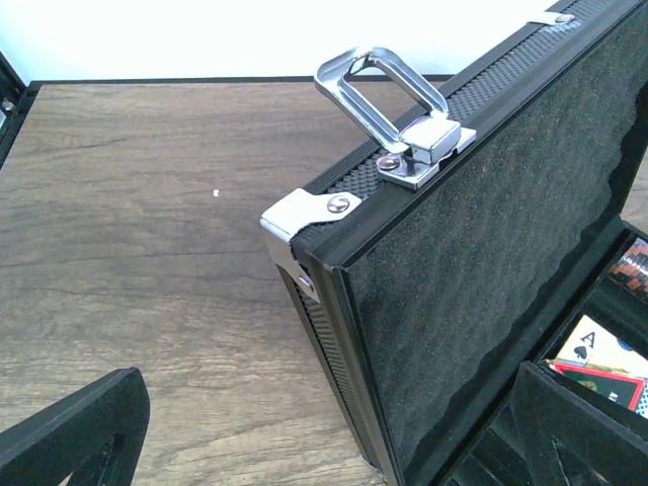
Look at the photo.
Using clock directions with 12 straight ahead, is the silver latch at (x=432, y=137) nearer 3 o'clock or 9 o'clock for someone behind the camera facing the same way?
[1] 9 o'clock
[2] 3 o'clock
Answer:
[2] 3 o'clock
If every pixel's x is replaced by the image width minus x, which side of the silver latch does the silver handle land on, left or right?
[1] left
[2] right
Answer:
[2] right
